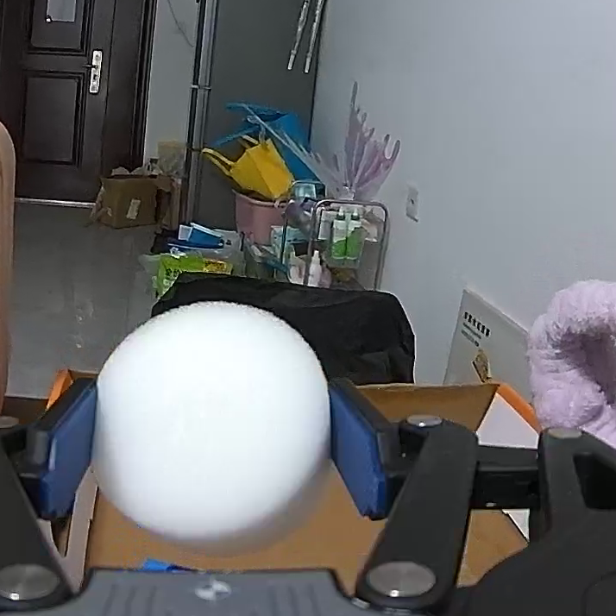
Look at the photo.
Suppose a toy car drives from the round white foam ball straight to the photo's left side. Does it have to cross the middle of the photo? no
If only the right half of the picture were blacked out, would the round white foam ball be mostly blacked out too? no
